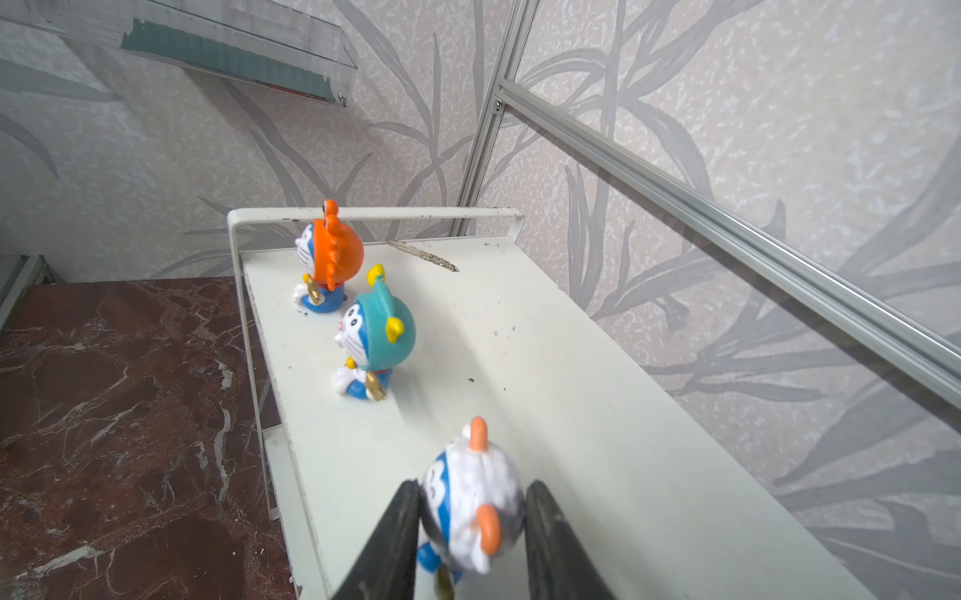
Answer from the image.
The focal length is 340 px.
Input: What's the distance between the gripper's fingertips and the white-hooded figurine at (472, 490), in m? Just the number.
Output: 0.013
